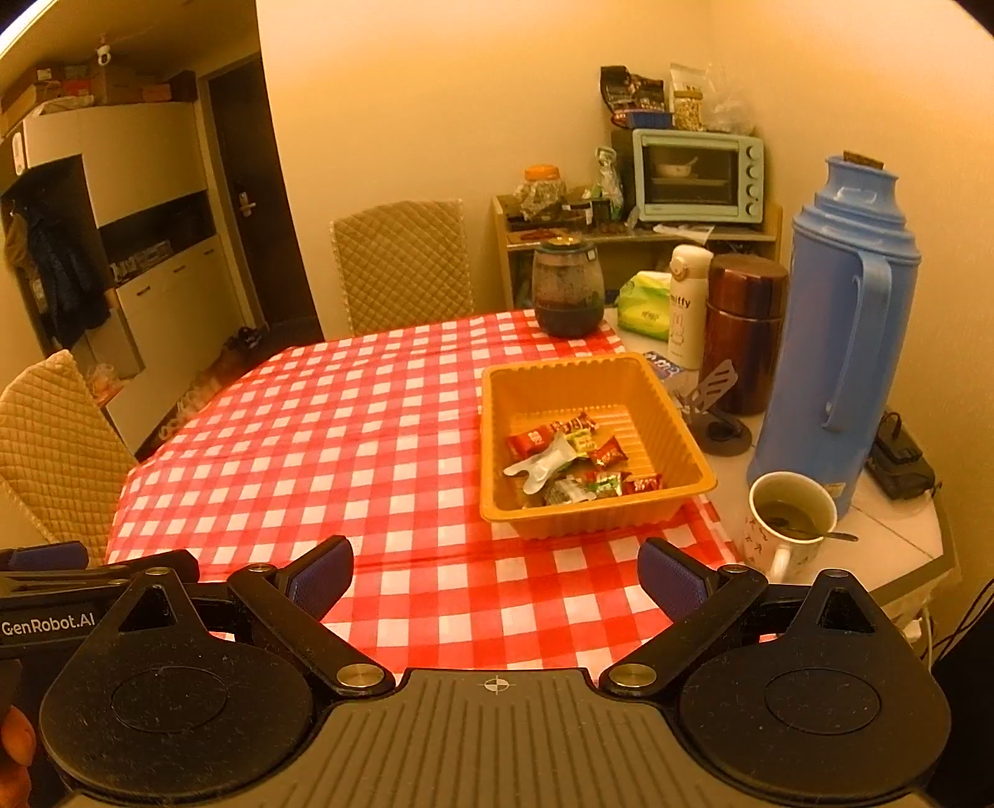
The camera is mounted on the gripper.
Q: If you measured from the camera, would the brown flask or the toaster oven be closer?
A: The brown flask.
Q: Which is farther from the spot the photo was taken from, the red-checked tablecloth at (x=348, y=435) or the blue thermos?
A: The red-checked tablecloth.
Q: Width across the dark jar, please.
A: About 4.9 inches.
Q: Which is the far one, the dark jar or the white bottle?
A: The dark jar.
